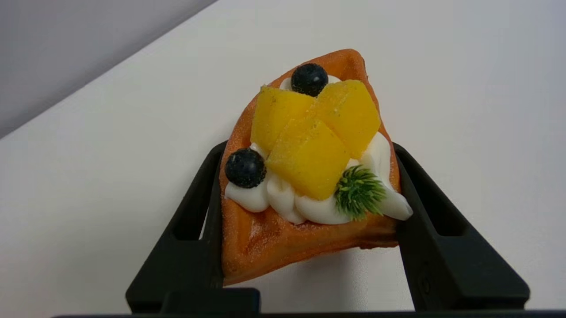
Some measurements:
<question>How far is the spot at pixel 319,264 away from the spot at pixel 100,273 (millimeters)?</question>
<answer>105 mm</answer>
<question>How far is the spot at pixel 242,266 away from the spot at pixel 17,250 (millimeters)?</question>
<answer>132 mm</answer>
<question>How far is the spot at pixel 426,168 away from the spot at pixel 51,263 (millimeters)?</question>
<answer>200 mm</answer>
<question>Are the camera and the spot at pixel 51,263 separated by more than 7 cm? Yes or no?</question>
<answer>yes</answer>
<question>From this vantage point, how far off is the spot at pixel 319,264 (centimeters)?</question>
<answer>14 cm</answer>
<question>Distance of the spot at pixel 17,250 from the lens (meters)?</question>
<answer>0.14 m</answer>
